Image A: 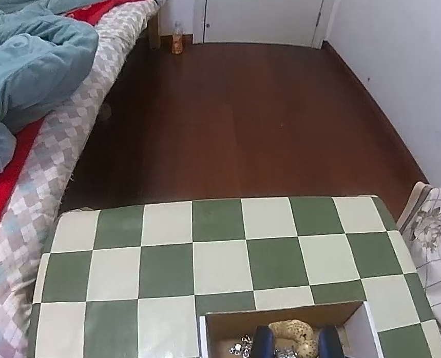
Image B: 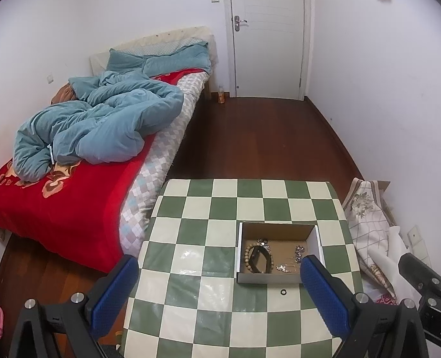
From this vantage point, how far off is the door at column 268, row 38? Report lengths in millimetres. 1732 mm
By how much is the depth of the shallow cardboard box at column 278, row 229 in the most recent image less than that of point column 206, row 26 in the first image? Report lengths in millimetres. 1645 mm
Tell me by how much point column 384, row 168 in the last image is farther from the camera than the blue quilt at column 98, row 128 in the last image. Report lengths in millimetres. 253 mm
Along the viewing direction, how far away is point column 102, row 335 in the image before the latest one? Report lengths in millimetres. 340 mm
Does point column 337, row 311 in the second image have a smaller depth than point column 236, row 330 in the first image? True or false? true
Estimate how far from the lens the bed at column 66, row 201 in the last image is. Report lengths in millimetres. 530 mm
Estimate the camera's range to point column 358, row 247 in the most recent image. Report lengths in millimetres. 672 mm
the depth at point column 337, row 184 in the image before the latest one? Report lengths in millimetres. 1156 mm
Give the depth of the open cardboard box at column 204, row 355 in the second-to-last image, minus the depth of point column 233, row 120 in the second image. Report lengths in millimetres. -1602 mm
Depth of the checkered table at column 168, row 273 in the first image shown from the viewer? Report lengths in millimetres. 402 mm
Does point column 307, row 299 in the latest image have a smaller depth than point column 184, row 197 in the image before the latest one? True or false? true
